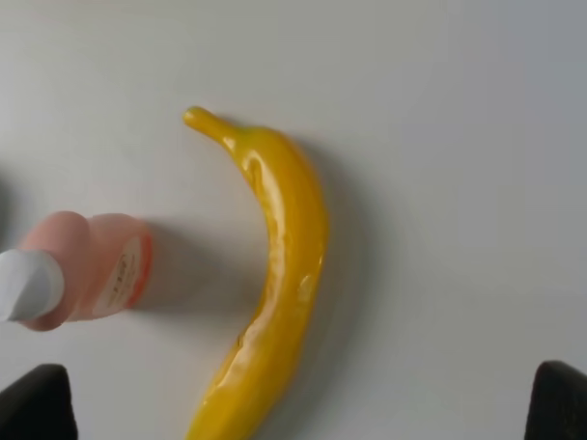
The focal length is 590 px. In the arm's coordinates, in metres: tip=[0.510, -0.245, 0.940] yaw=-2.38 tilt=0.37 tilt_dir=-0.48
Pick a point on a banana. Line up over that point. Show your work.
Banana: pixel (284, 260)
Going straight down, the gripper lands at: (317, 273)
Offset right in the picture ≈ -0.017 m
Offset up in the picture ≈ 0.007 m
Picture right, in the arm's axes = (cos(yaw), sin(yaw)) = (cos(-2.38), sin(-2.38)) = (-0.724, -0.690)
Picture up, in the arm's axes = (-sin(yaw), cos(yaw)) = (0.690, -0.724)
Move = offset right × picture right + offset up × picture up = -0.017 × (-0.724, -0.690) + 0.007 × (0.690, -0.724) = (0.017, 0.007) m
Goal = tip + move = (0.510, -0.245) + (0.017, 0.007) = (0.527, -0.238) m
Length of the move = √(0.017² + 0.007²) = 0.018 m
Lined up to begin with (within 0.02 m)? 0.018 < 0.02, so yes
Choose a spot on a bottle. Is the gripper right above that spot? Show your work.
Bottle: pixel (76, 269)
Going straight down, the gripper lands at: (317, 273)
Offset right in the picture ≈ -0.099 m
Offset up in the picture ≈ 0.008 m
Picture right, in the arm's axes = (cos(yaw), sin(yaw)) = (cos(-2.38), sin(-2.38)) = (-0.724, -0.690)
Picture up, in the arm's axes = (-sin(yaw), cos(yaw)) = (0.690, -0.724)
Move = offset right × picture right + offset up × picture up = -0.099 × (-0.724, -0.690) + 0.008 × (0.690, -0.724) = (0.077, 0.063) m
Goal = tip + move = (0.510, -0.245) + (0.077, 0.063) = (0.587, -0.182) m
Length of the move = √(0.077² + 0.063²) = 0.099 m
Lined up (within 0.02 m)? 0.099 ≥ 0.02, so no
